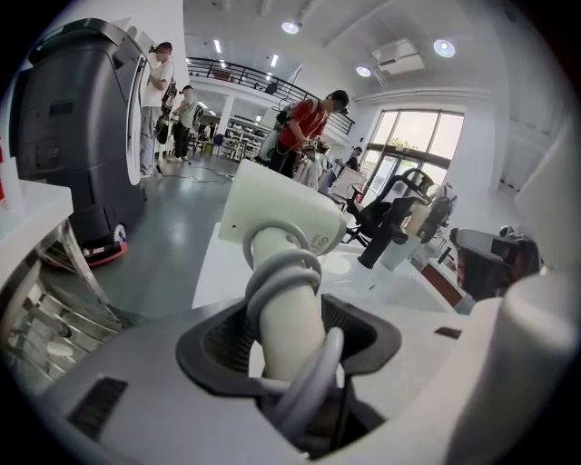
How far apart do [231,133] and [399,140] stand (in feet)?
19.922

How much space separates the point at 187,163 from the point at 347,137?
20.814ft

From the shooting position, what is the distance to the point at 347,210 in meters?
1.486

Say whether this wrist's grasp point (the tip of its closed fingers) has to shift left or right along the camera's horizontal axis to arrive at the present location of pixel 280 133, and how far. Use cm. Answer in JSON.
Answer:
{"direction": "left", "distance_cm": 10.4}

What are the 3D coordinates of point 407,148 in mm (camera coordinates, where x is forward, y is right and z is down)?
(3438, 4084, -2822)

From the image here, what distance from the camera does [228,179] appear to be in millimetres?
2146

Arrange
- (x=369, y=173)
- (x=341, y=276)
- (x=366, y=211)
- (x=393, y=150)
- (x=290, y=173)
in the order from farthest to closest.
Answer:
(x=369, y=173) > (x=393, y=150) > (x=290, y=173) > (x=366, y=211) > (x=341, y=276)

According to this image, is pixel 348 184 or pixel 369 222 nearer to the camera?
pixel 369 222

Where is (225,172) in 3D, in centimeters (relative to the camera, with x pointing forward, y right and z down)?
(248.6, -127.8, -116.0)

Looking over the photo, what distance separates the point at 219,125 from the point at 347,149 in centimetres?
530.4

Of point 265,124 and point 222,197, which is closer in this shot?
point 222,197

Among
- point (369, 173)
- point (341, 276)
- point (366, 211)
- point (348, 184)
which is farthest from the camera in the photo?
point (369, 173)

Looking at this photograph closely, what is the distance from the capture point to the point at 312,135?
4.056 ft

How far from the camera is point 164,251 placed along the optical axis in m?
0.599

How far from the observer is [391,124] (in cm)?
387.6

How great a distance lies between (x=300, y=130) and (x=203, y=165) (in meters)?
2.256

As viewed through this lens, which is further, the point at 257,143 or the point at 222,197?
the point at 257,143

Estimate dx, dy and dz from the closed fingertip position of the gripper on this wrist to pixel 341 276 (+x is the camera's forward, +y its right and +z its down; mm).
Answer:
(136, 93, 37)

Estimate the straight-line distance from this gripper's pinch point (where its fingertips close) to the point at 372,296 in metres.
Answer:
0.214

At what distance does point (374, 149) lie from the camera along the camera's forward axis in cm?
461.9

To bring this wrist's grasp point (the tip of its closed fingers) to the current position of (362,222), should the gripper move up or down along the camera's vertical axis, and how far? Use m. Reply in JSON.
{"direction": "up", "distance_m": 0.121}

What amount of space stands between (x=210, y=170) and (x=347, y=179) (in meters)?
2.425

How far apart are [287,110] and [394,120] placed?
5.847 metres

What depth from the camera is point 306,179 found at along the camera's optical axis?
1.164 m

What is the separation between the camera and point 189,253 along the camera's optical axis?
2.207 ft

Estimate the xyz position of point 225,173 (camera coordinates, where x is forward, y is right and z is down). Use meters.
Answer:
(2.338, -1.199, -1.053)

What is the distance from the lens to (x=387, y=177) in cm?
421.0
